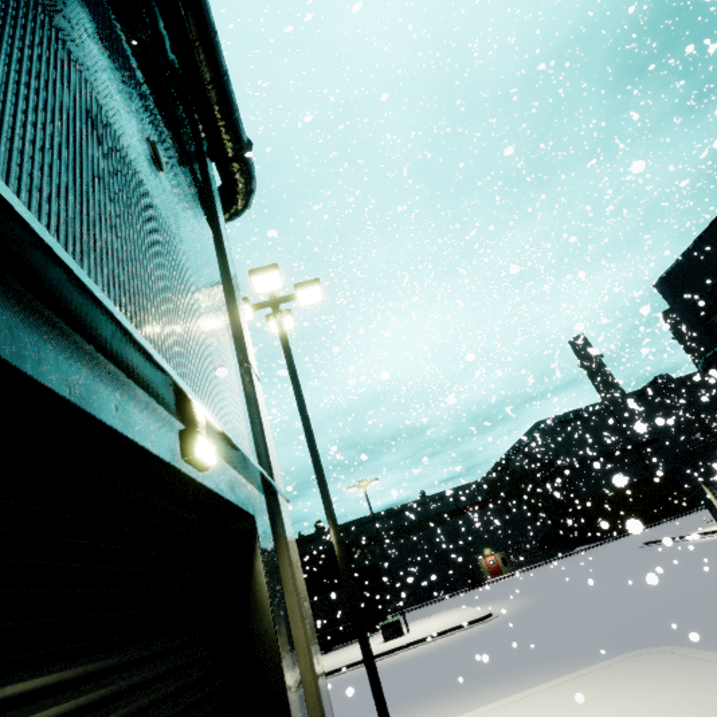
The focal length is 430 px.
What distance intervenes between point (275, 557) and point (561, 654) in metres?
11.6

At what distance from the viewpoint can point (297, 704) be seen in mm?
5217

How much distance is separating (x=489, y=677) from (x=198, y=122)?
18.2 m

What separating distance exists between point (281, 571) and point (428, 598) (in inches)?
1975

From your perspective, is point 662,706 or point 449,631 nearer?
point 662,706

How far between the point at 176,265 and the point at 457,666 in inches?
686

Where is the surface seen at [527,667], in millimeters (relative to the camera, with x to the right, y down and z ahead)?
(5022, 9298, 12903)

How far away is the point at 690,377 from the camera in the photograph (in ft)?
199

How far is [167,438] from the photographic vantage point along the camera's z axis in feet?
11.3

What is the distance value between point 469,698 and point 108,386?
45.3ft

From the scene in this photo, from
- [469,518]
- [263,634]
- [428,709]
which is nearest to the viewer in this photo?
[263,634]

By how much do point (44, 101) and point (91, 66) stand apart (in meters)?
1.81

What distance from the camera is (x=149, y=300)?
4020 mm

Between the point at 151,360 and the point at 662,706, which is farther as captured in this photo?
the point at 662,706

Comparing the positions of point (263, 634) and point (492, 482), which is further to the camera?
point (492, 482)

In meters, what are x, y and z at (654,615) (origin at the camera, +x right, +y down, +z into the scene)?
(9.51, 8.30, 13.97)

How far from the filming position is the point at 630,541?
4195 cm

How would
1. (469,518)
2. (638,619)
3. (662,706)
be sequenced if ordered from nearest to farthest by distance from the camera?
1. (662,706)
2. (638,619)
3. (469,518)

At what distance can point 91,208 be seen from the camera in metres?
3.27

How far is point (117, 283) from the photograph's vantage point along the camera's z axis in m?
3.35

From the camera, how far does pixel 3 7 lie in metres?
2.77

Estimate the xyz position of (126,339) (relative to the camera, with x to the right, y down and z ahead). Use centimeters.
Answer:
(-147, -12, 269)

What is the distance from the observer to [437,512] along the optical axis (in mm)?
53454
